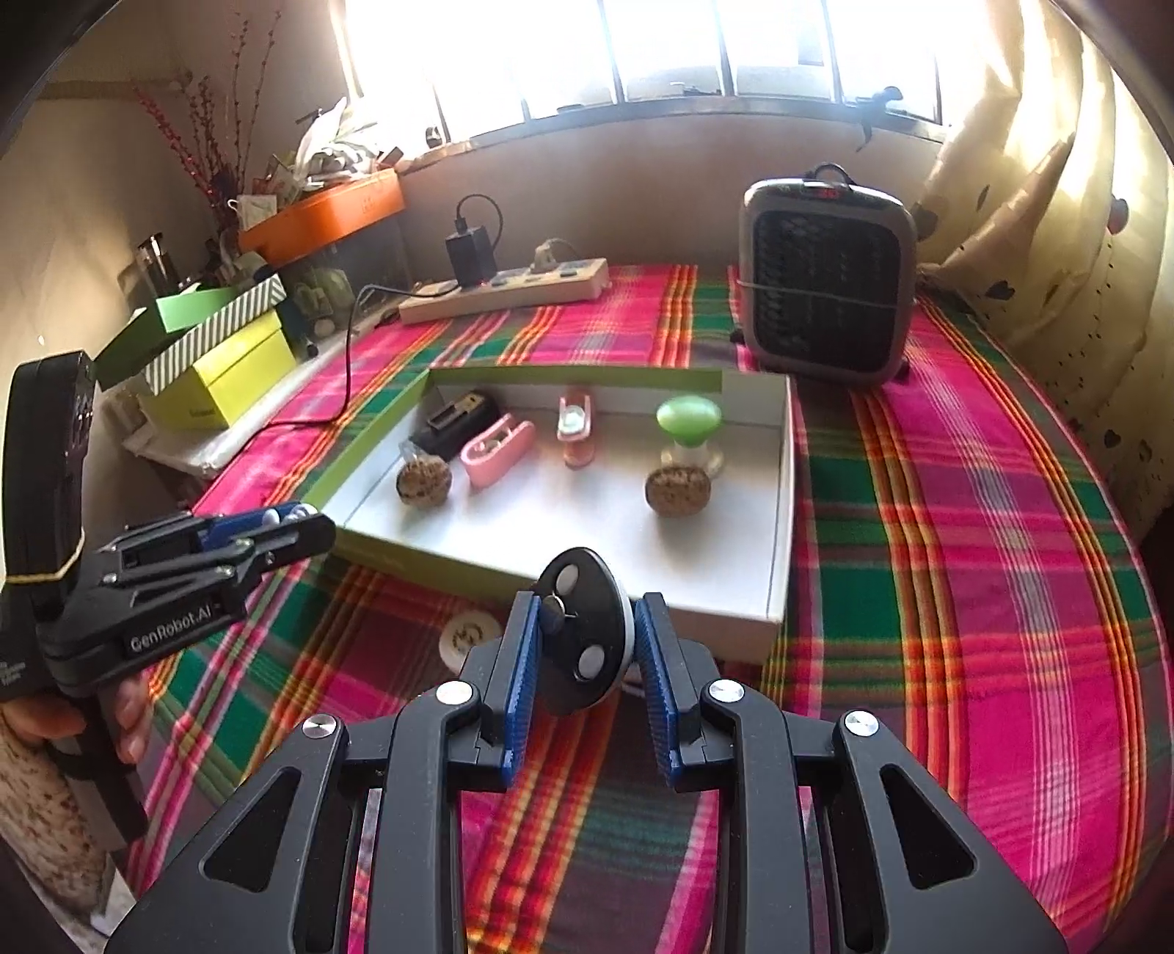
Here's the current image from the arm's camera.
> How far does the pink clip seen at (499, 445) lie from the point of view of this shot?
24.6 centimeters.
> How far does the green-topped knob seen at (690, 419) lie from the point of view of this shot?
21.0 centimeters.
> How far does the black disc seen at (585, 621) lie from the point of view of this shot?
10.8 centimeters.
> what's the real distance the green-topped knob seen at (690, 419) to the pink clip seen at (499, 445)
10.5 centimeters.
